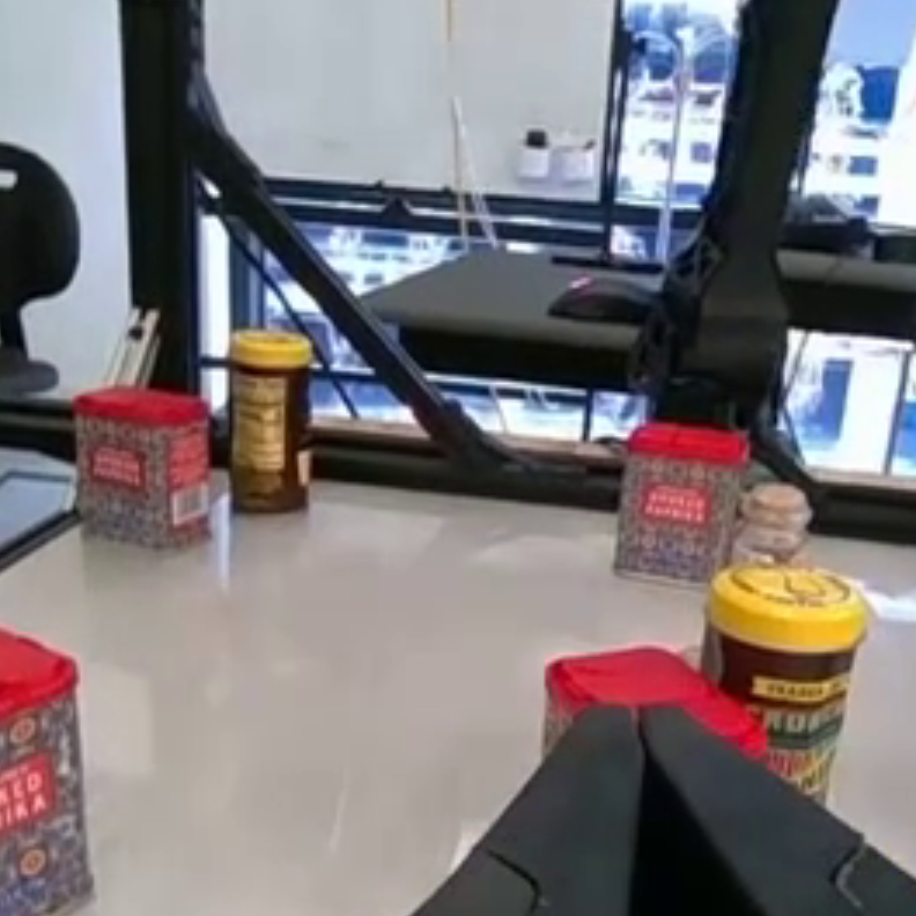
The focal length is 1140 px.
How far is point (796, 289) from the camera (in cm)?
103.9
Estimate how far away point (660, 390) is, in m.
0.721
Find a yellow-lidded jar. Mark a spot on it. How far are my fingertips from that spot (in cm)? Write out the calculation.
Where the fingertips would meet: pixel (642, 749), depth: about 10.9 cm
Yellow-lidded jar: pixel (789, 619), depth: about 33.9 cm
Ahead = object depth - fingertip depth = 33.9 - 10.9 = 23.0 cm
Right of the fingertips: about 6.6 cm
Down from the fingertips: about 0.0 cm
Total distance = sqrt(ahead^2 + right^2 + down^2) = sqrt(23.0^2 + 6.6^2 + 0.0^2) = 23.9 cm
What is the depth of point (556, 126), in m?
3.277
